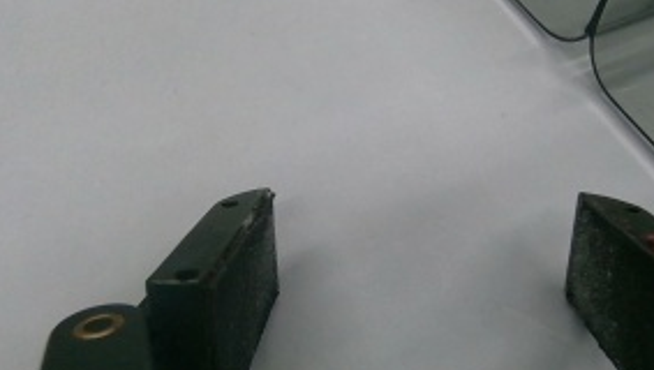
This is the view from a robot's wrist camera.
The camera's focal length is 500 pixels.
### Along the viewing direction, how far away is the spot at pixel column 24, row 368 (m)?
0.104 meters

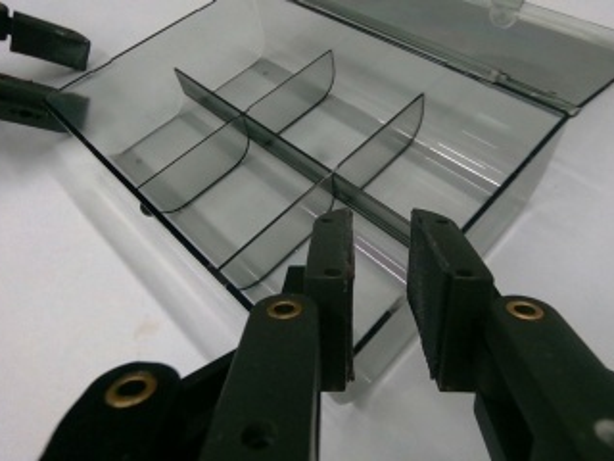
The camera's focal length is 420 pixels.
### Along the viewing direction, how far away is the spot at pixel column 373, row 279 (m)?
0.164 meters

